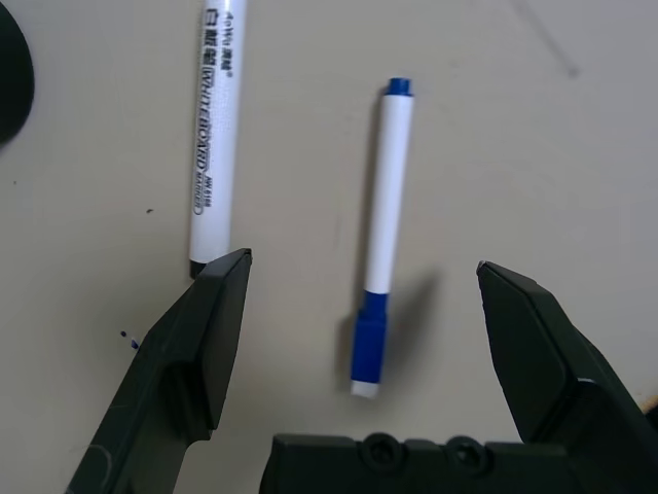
What does the blue-capped marker at 386,206 measure lengthwise (centimetres)? Round it. Answer: 11 cm
